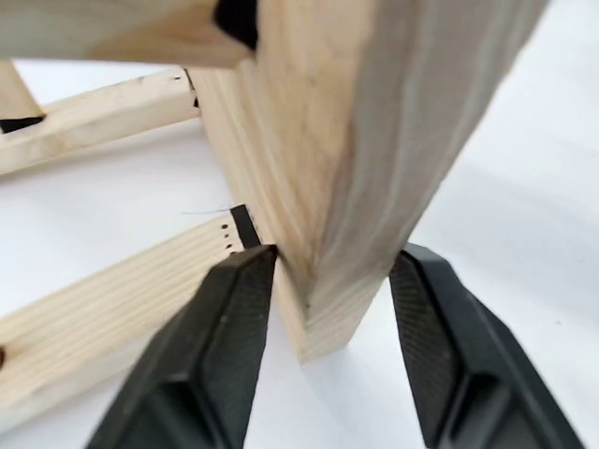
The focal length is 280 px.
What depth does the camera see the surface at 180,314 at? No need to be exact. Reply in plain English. The picture puts the surface at 180,314 at a depth of 6 cm.
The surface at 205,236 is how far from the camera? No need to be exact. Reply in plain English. The surface at 205,236 sits 15 cm from the camera.
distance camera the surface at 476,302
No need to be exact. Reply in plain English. The distance between the camera and the surface at 476,302 comes out to 6 cm.
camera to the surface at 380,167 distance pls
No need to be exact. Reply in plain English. The scene depth at the surface at 380,167 is 5 cm.
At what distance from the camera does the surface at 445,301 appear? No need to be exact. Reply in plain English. The camera sees the surface at 445,301 at a depth of 6 cm.
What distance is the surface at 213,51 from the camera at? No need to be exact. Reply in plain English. The estimated depth of the surface at 213,51 from the camera is 6 cm.
